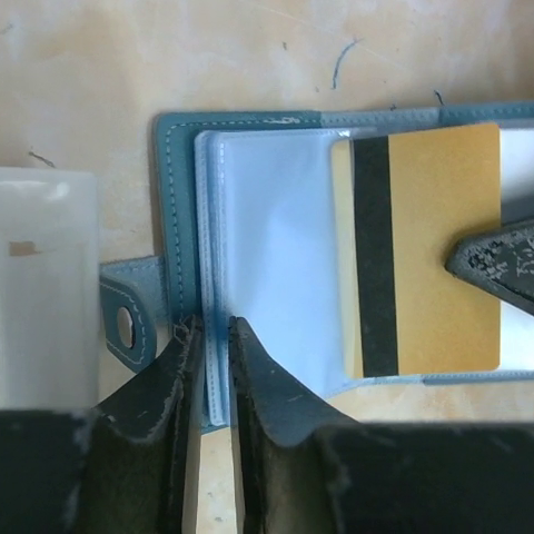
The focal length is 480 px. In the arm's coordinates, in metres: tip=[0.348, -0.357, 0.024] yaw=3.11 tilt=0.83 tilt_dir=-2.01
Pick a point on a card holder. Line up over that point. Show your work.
Card holder: pixel (154, 283)
Going straight down, the gripper lands at: (213, 328)
Offset right in the picture ≈ -0.017 m
Offset up in the picture ≈ 0.014 m
Picture right, in the arm's axes = (cos(yaw), sin(yaw)) = (cos(3.11), sin(3.11)) = (-1.000, 0.032)
Picture up, in the arm's axes = (-sin(yaw), cos(yaw)) = (-0.032, -1.000)
Move = offset right × picture right + offset up × picture up = -0.017 × (-1.000, 0.032) + 0.014 × (-0.032, -1.000) = (0.017, -0.015) m
Target = tip + move = (0.348, -0.357) + (0.017, -0.015) = (0.365, -0.372) m
Length of the move = √(0.017² + (-0.015)²) = 0.023 m
Lined up already (within 0.02 m)? 0.023 ≥ 0.02, so no
